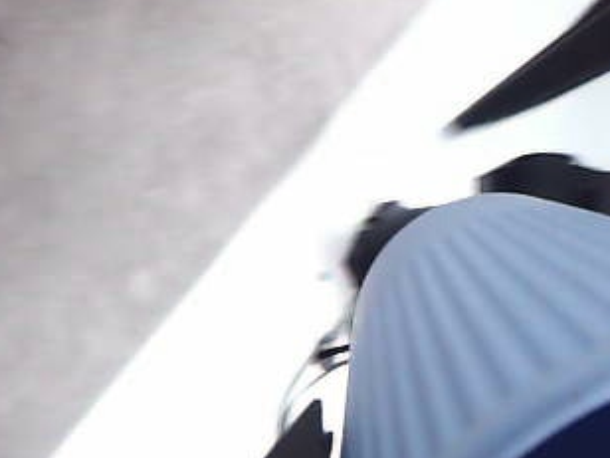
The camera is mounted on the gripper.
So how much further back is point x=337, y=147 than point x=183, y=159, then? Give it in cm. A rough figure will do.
Approximately 9 centimeters

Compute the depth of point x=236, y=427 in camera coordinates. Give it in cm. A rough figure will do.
Approximately 40 centimeters

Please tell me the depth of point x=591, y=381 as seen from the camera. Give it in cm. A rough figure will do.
Approximately 7 centimeters

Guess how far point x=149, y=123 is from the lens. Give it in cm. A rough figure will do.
Approximately 37 centimeters

